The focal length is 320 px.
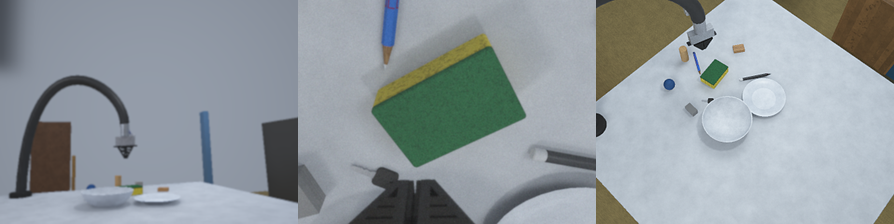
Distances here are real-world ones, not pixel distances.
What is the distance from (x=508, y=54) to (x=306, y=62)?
16.0cm

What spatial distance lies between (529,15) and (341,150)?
0.20 metres

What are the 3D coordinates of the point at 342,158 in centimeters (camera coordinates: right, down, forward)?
(-9.9, 4.4, 29.6)

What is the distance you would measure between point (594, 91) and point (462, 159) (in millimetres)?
131

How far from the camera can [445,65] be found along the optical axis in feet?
0.73

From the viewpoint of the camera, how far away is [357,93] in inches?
10.29

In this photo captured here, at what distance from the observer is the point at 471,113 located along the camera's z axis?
0.23 meters

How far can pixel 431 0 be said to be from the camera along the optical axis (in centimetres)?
22.5

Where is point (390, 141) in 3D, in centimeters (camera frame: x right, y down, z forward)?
(-5.2, 2.6, 28.8)

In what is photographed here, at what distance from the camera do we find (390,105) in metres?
0.23

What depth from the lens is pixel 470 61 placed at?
214mm

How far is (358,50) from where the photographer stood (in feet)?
0.79

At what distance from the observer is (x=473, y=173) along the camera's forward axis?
31.2cm

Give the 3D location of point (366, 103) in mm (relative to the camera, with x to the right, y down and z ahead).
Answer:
(-69, -7, 267)

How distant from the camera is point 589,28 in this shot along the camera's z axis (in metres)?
0.24
